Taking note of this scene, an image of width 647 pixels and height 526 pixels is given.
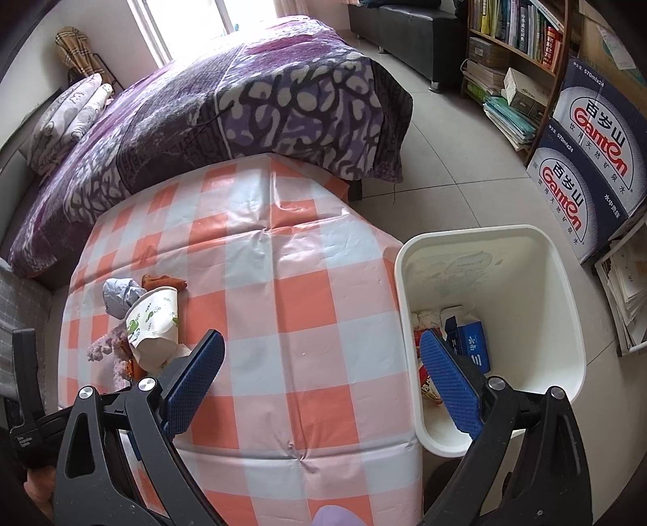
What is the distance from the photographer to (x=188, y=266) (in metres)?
0.273

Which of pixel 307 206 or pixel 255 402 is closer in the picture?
pixel 255 402

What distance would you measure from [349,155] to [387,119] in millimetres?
100

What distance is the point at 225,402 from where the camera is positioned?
7.92 inches

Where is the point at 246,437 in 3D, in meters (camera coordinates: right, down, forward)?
(-0.072, 0.161, 0.183)

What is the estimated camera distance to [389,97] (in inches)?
14.79

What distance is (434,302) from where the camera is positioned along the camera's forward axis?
15.77 inches

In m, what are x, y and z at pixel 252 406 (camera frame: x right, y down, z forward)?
(-0.065, 0.131, 0.197)

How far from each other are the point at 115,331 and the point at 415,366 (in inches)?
13.65

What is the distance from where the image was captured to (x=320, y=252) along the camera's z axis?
260 millimetres

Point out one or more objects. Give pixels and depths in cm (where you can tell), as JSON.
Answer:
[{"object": "purple blanket", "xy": [251, 105], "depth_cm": 34.1}, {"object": "white bin", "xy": [404, 251], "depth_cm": 23.9}, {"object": "blue box", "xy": [473, 344], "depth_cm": 38.3}, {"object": "bookshelf", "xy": [517, 44]}]

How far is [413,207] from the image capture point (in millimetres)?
583

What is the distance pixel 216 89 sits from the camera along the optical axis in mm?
347

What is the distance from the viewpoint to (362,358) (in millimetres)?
204

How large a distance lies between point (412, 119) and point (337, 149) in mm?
587

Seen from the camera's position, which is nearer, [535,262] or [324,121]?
[535,262]

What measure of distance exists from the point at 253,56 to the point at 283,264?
52.2 centimetres

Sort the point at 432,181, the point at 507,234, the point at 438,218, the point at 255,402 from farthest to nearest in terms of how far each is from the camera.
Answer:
the point at 432,181
the point at 438,218
the point at 507,234
the point at 255,402
